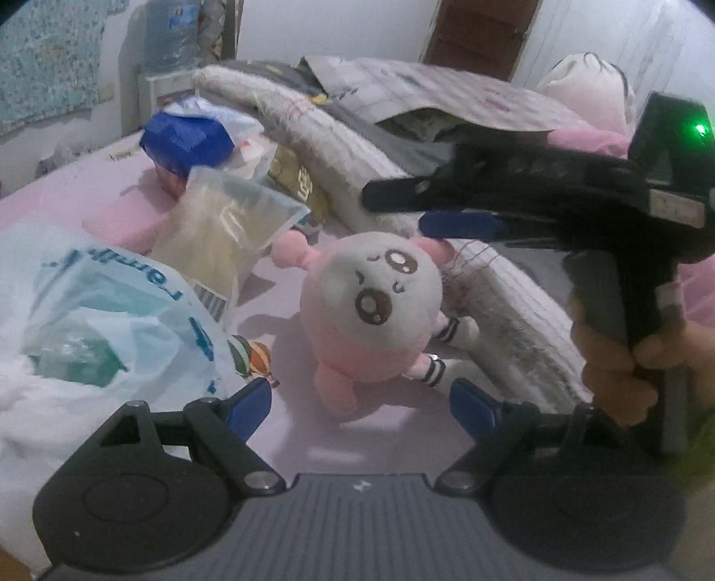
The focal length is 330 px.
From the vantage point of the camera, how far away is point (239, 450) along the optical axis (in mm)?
70

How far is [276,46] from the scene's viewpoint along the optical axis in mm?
1367

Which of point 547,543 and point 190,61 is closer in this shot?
point 547,543

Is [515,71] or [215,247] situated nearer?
[215,247]

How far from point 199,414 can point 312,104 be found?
1.130 ft

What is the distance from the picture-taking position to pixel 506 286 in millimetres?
261

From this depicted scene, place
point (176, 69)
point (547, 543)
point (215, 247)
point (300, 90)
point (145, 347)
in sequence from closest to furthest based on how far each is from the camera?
1. point (547, 543)
2. point (145, 347)
3. point (215, 247)
4. point (300, 90)
5. point (176, 69)

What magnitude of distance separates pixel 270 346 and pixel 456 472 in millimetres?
181

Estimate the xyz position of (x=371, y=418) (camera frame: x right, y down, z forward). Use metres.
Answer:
(0.007, 0.074, 0.210)

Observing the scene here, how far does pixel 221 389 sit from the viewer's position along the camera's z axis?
167 mm

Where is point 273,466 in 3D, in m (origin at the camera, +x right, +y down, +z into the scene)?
(-0.050, 0.095, 0.175)

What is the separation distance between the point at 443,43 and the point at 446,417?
8.748 ft

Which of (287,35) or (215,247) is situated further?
(287,35)

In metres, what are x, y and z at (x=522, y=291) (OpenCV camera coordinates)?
(0.138, -0.011, 0.262)

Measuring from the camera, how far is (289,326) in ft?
0.779

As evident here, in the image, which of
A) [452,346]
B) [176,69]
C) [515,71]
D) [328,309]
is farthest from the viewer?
[515,71]

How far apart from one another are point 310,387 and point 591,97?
1.343 metres

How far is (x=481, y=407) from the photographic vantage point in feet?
0.354

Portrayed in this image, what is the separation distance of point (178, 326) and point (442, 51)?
2692 millimetres

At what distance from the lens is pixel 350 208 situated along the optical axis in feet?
0.952

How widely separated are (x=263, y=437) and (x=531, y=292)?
238 millimetres

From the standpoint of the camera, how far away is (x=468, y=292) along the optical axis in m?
0.267

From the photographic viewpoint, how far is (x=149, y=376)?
0.124 m
